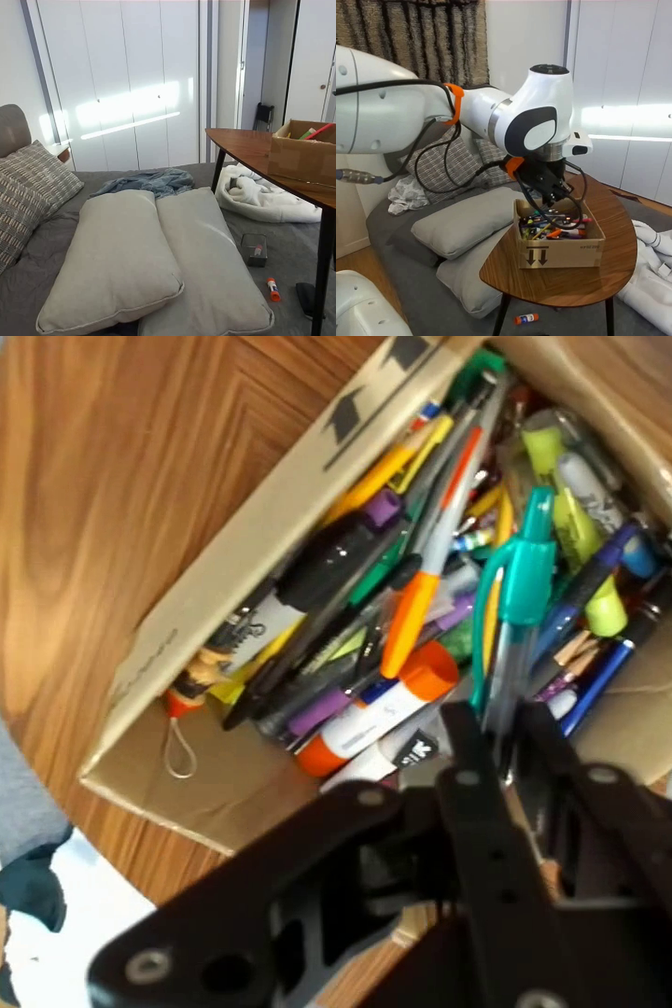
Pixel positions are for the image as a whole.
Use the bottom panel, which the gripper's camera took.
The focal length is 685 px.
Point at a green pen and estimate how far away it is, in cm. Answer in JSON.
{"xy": [529, 584], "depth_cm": 15.0}
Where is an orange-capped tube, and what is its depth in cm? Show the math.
Pixel: (369, 723)
Edge pixels: (308, 774), (451, 655)
Span in the image = sqrt((451 - 308)^2 + (774 - 655)^2) = 186 px
Actual span ≈ 10.7 cm
Depth = focal length * actual span / span in the image = 685 * 10.7 / 186 = 39.4 cm
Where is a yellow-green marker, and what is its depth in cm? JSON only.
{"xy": [575, 527], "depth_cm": 27.5}
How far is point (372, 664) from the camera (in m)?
0.353
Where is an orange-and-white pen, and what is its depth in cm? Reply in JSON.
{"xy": [414, 615], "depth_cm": 32.2}
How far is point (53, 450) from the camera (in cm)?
30.0
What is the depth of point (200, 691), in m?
0.322
